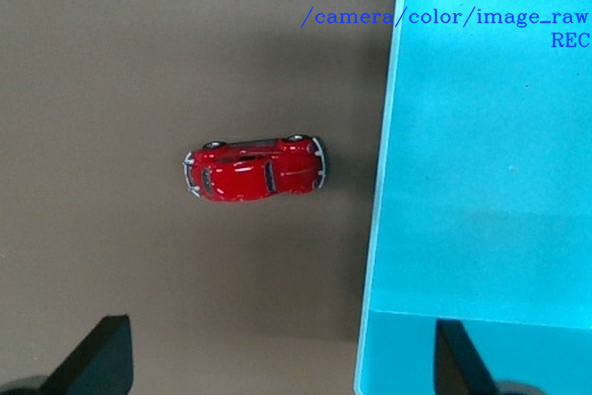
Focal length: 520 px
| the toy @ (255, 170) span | 118mm |
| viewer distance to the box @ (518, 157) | 424mm |
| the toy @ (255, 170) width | 46mm |
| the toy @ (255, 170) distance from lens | 400mm |
